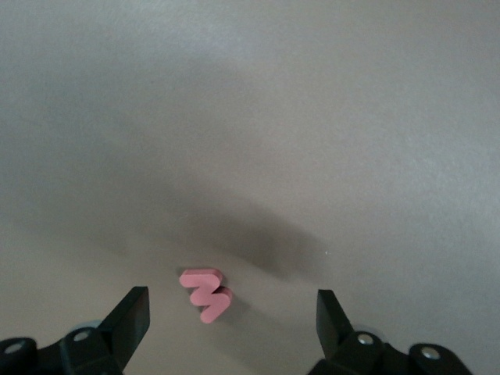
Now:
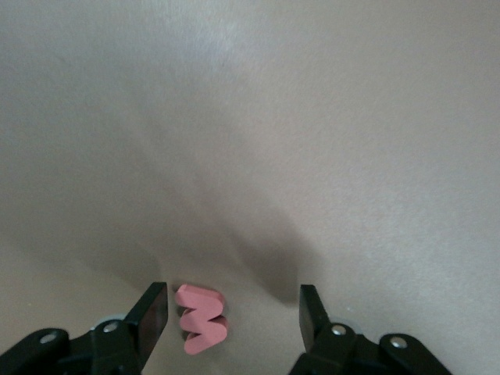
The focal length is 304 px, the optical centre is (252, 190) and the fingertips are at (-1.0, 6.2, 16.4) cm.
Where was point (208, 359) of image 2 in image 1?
[220, 323]
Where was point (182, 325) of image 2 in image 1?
[192, 300]
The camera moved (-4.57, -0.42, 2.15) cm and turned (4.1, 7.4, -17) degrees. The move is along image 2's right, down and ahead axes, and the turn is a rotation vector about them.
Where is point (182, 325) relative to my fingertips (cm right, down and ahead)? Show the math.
Same point in image 1: (192, 300)
Lens distortion: small
Corrected for the turn = (192, 300) rotated by (-4.1, -7.4, 17) degrees = (113, 300)
Parallax in x = 113 - 182 = -69 px
Pixels from centre = 113 - 252 = -139 px
Depth = (focal length * move right - pixels from centre * move ahead) / parallax = (304 * (-4.57) - (-139) * 2.15) / (-69) = (-1389.28 - (-298.85)) / (-69) = -1090.43 / (-69) = 15.8 cm
Right of the camera = (x - centre x) * depth / focal length = (182 - 252) * 15.8 / 304 = -3.6 cm
Down from the camera = (y - centre y) * depth / focal length = (325 - 190) * 15.8 / 304 = 7.0 cm
From the fingertips = (right, down, depth) - fingertips = (-3.6, 7.0, 15.8) - (-1.0, 6.2, 16.4) = (-2.6, 0.8, -0.6) cm
Between the fingers? maybe
